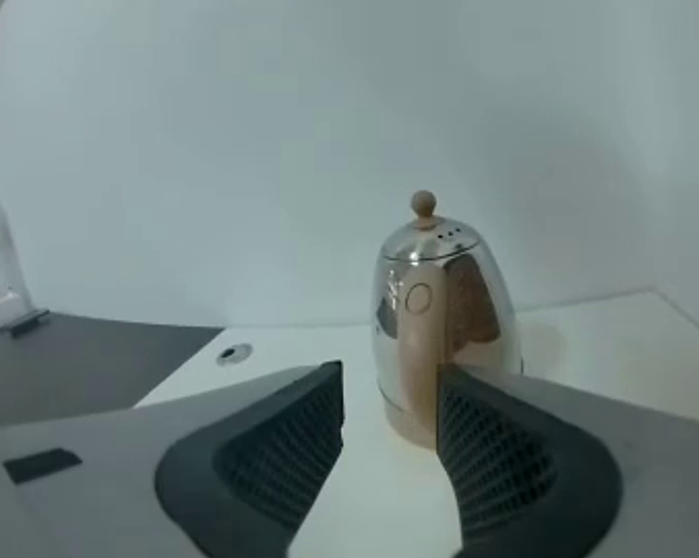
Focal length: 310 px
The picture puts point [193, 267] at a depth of 64.0 cm.
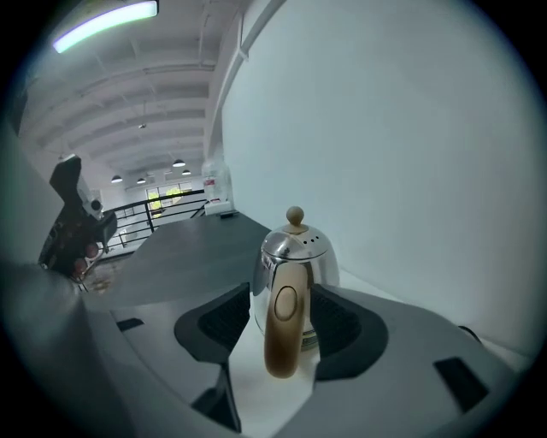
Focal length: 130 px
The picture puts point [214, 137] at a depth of 230.0 cm.
